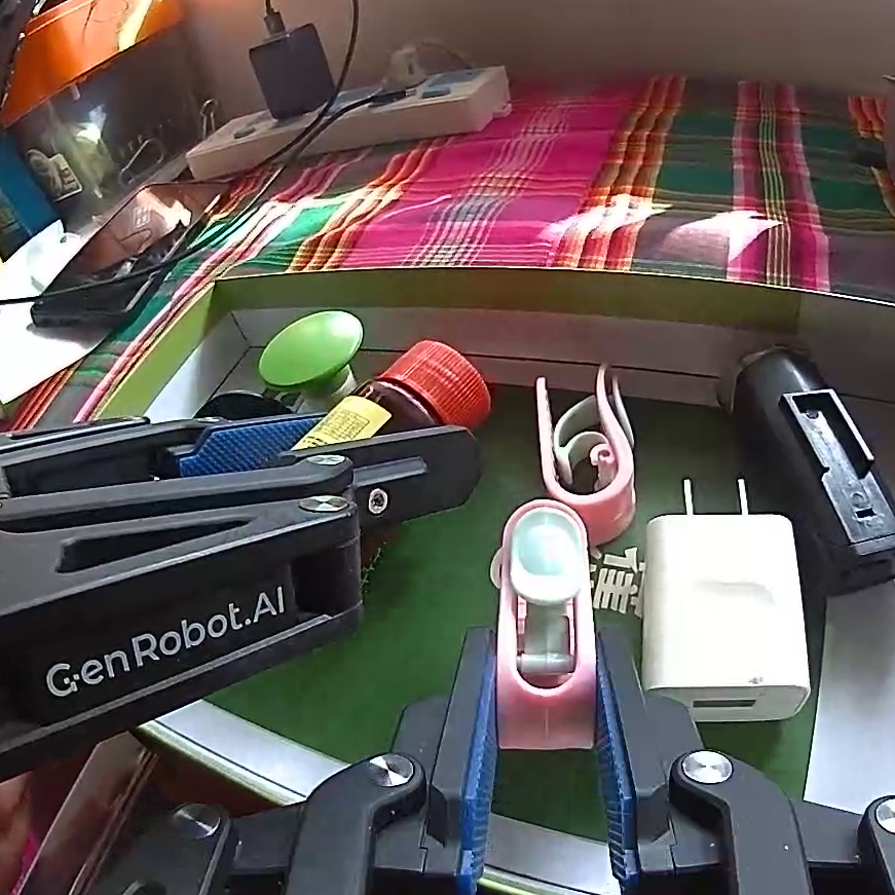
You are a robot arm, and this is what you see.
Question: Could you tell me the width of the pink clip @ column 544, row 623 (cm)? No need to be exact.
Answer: 2

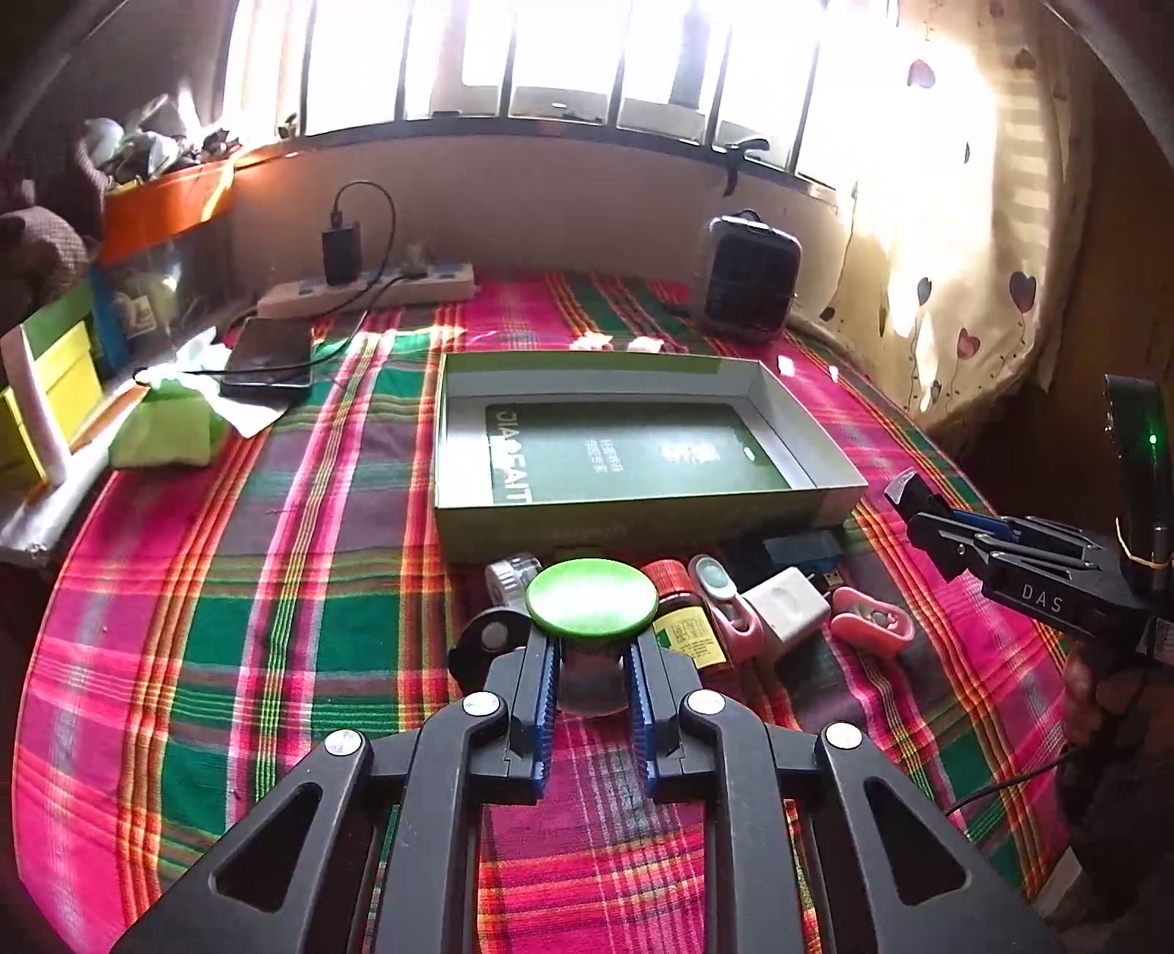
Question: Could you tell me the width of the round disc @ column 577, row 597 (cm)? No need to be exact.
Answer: 3

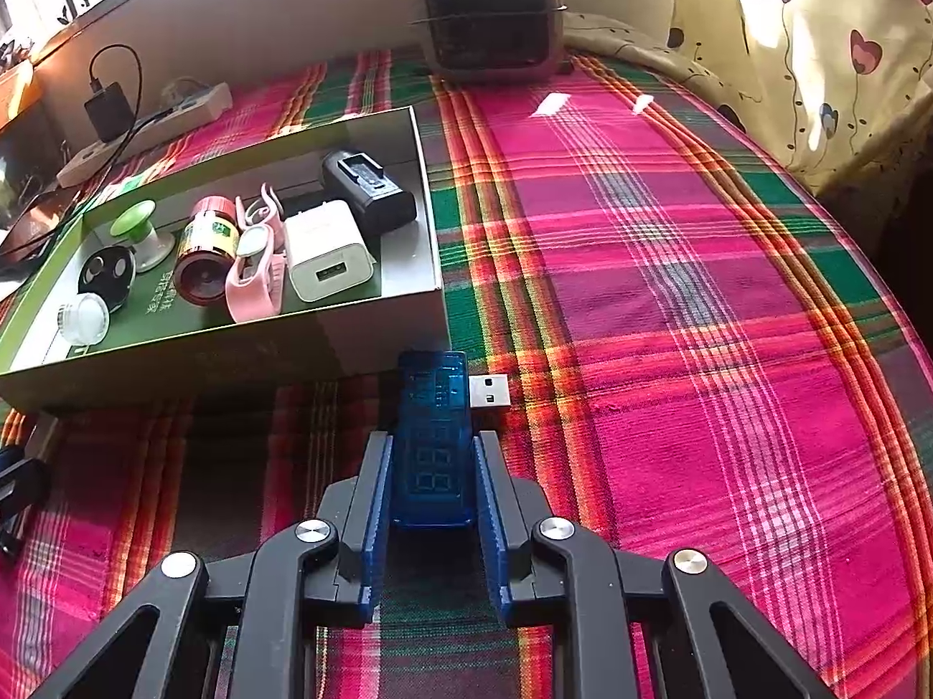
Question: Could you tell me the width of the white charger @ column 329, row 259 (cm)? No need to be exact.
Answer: 3

